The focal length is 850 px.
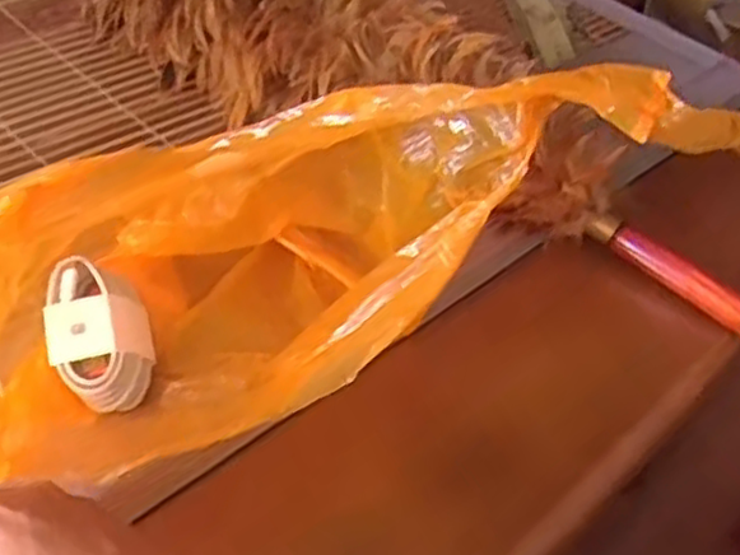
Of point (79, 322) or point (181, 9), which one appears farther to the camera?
point (181, 9)

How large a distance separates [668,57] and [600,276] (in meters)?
0.44

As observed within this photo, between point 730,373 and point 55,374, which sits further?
point 730,373

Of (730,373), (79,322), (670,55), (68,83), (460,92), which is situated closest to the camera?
(460,92)

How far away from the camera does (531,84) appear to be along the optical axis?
1.394 ft

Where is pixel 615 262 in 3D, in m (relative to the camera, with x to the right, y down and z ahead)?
(0.184, -0.011, 0.647)

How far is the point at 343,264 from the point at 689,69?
59.5 centimetres

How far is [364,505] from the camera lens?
507mm

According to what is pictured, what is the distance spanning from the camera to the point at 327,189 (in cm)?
54.1

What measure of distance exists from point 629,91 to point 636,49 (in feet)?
1.96

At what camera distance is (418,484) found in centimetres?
50.9

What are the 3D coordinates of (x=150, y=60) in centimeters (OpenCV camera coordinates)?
(-19.2, -19.0, 74.1)

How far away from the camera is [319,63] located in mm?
677

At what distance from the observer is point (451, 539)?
0.50 meters

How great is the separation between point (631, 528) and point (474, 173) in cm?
102.1

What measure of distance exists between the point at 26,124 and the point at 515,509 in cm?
46.9

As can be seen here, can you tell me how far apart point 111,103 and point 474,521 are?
0.45 m

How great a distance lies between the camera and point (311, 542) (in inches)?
19.88

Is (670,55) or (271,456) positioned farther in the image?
(670,55)

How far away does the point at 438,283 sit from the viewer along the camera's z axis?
1.406 feet

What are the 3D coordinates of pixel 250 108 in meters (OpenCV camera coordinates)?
(-0.097, -0.136, 0.685)

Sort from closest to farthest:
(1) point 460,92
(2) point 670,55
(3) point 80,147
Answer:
(1) point 460,92
(3) point 80,147
(2) point 670,55

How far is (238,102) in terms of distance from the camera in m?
0.70
